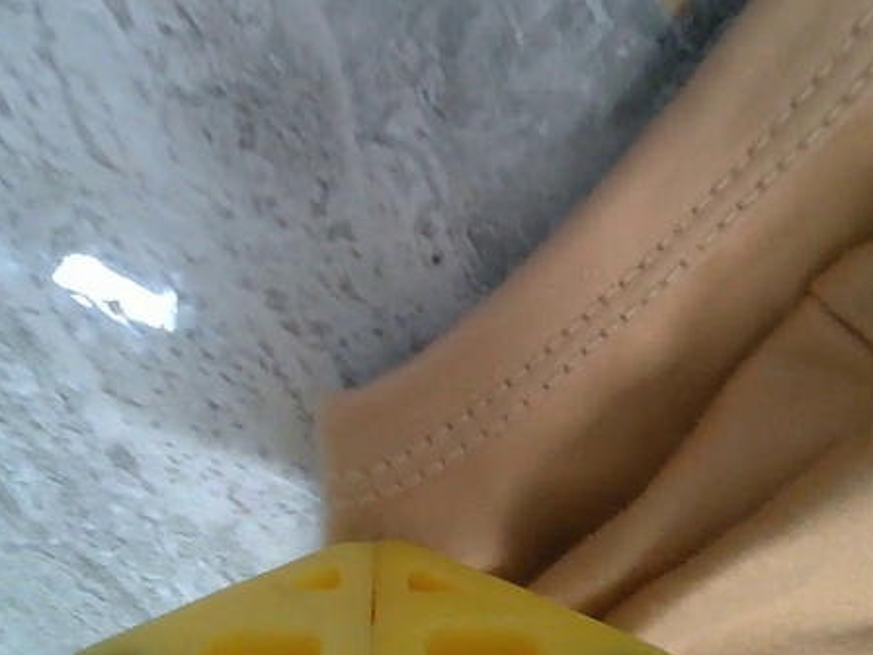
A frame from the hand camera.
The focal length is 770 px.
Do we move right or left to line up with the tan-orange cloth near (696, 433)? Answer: right
